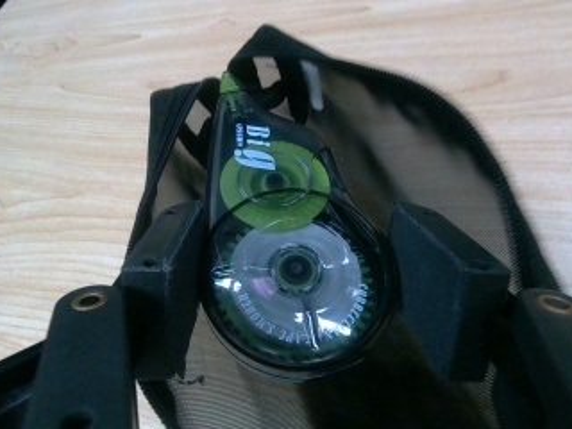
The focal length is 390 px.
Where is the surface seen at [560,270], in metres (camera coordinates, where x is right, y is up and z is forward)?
(0.099, -0.020, 0.147)

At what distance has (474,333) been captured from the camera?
7.5 centimetres

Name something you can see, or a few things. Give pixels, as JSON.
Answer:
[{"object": "black mesh pouch", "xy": [415, 152]}, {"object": "correction tape dispenser", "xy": [285, 260]}]

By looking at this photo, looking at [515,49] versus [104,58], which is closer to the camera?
[515,49]

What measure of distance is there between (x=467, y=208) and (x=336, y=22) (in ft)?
0.483

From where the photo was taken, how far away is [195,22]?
0.288 m

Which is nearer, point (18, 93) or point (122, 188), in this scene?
point (122, 188)

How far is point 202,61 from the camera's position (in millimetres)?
262

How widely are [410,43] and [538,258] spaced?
0.133 meters

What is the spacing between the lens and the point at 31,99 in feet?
0.990

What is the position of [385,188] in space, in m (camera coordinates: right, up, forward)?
(0.044, 0.012, 0.180)

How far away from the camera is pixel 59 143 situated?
0.262 metres

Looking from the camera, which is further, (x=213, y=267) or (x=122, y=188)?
(x=122, y=188)

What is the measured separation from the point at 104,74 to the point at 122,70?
17 mm

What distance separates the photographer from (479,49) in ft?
0.672

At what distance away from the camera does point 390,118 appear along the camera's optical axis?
19.6 centimetres

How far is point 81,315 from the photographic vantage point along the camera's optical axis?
6.1 cm

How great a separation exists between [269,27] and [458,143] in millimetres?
149
